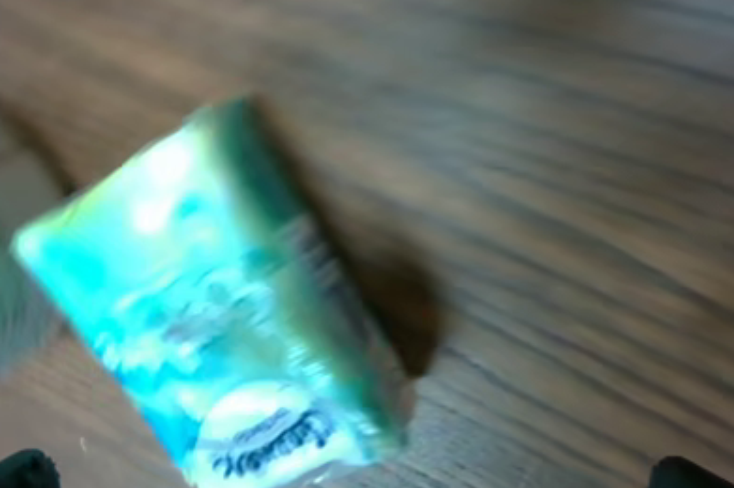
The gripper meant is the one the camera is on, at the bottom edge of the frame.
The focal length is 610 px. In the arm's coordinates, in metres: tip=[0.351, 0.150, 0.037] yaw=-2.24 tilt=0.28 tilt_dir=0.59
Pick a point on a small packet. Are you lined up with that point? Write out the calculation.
Small packet: at (181, 261)
Spot straight below the gripper: (388, 407)
Offset right in the image ≈ -0.037 m
Offset up in the image ≈ 0.028 m
Image right, in the arm's axes = (cos(yaw), sin(yaw)) = (cos(-2.24), sin(-2.24)) = (-0.620, -0.784)
Image up, in the arm's axes = (-sin(yaw), cos(yaw)) = (0.784, -0.620)
Move = offset right · image right + offset up · image up = -0.037 · (-0.620, -0.784) + 0.028 · (0.784, -0.620) = (0.045, 0.012) m
New position = tip + move = (0.351, 0.150) + (0.045, 0.012) = (0.396, 0.162) m
Distance to move = √(0.045² + 0.012²) = 0.047 m
Lined up (within 0.02 m)? 0.047 ≥ 0.02, so no
